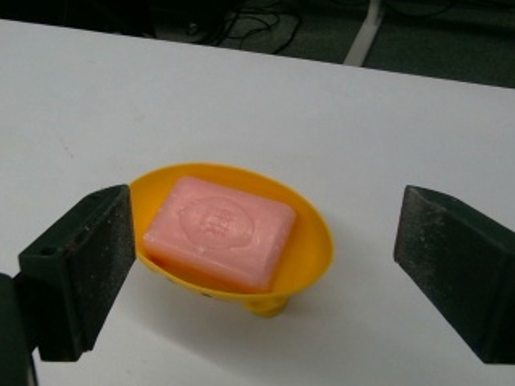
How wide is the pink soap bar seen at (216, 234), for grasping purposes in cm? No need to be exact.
roughly 5 cm
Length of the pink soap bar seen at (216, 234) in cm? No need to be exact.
roughly 7 cm
